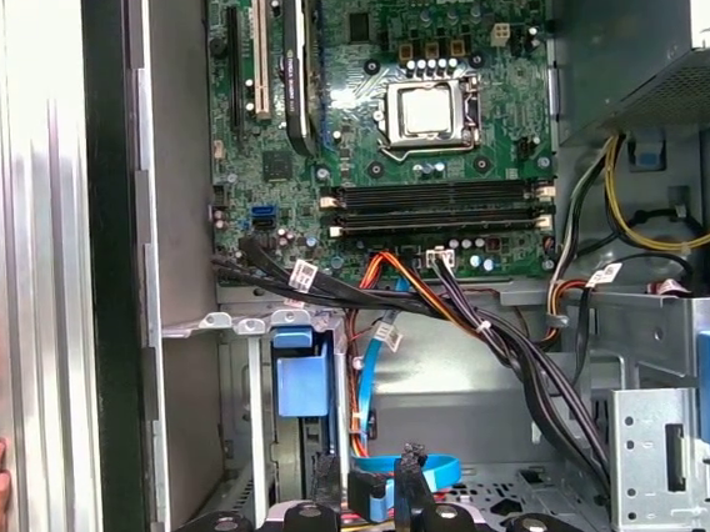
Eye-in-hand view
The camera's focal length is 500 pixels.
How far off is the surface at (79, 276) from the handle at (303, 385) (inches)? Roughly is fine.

They're about 10 inches apart.

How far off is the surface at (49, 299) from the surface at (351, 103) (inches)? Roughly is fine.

They're about 11 inches apart.

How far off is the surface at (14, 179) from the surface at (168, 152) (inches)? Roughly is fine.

They're about 8 inches apart.

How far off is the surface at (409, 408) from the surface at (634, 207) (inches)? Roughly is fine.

They're about 9 inches apart.

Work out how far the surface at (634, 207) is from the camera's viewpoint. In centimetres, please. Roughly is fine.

It's about 36 centimetres away.

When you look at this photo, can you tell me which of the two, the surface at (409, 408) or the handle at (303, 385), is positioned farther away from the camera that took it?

The surface at (409, 408) sits farther back.

